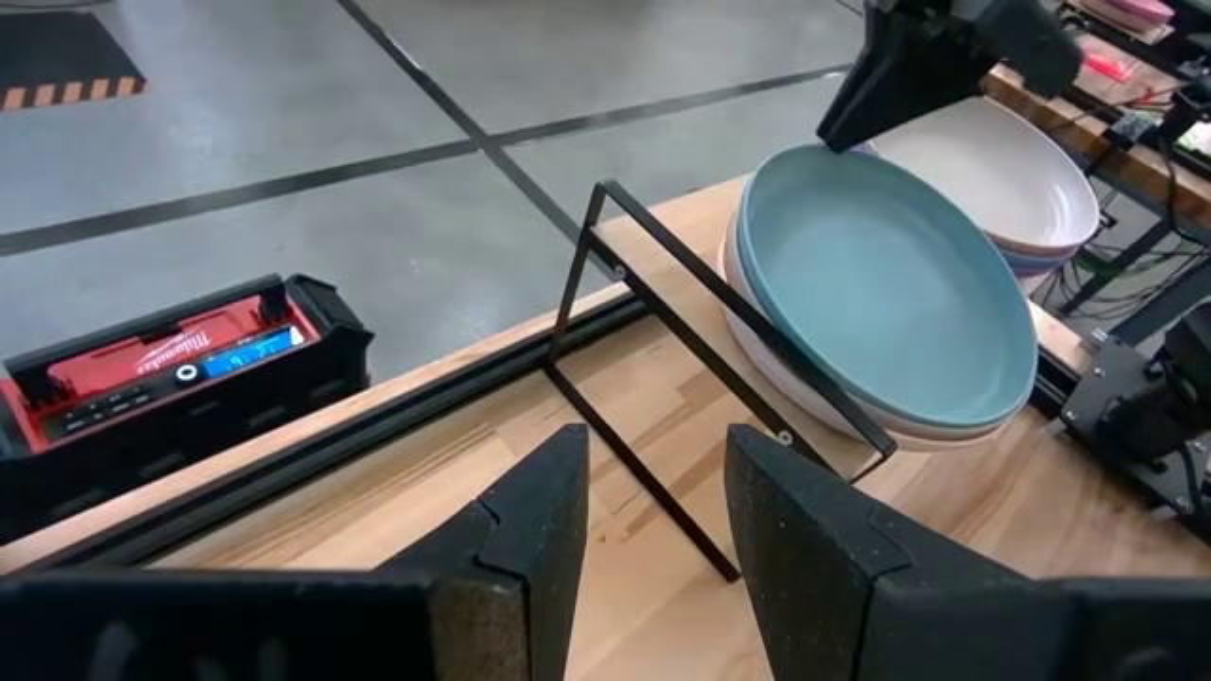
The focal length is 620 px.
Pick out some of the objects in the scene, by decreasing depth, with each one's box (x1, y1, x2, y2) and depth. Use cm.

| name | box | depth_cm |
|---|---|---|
| red black toolbox | [0, 274, 373, 543] | 81.3 |
| white plate | [870, 98, 1099, 257] | 47.7 |
| teal plate | [738, 146, 1037, 428] | 36.2 |

